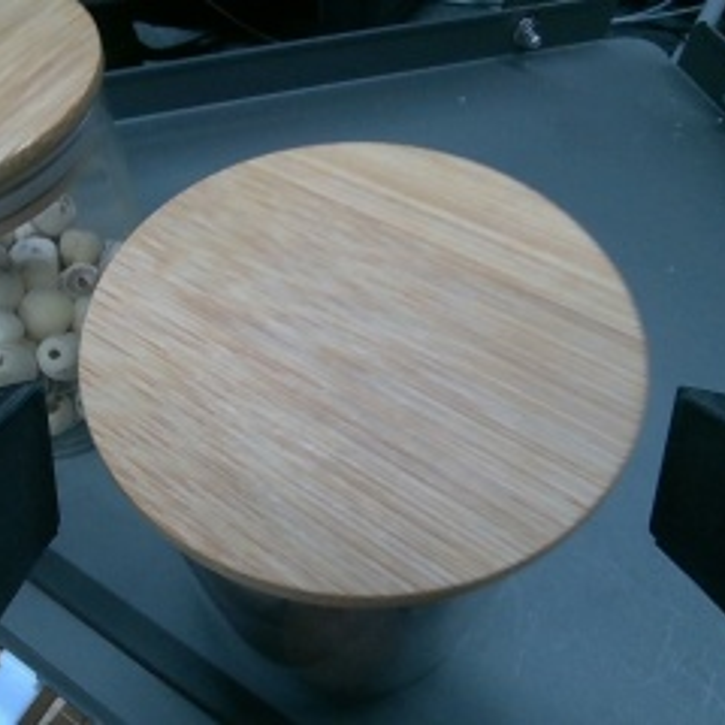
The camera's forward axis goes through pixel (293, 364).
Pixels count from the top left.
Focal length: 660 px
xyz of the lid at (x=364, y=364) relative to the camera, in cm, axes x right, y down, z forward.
(0.8, 0.0, 7.6)

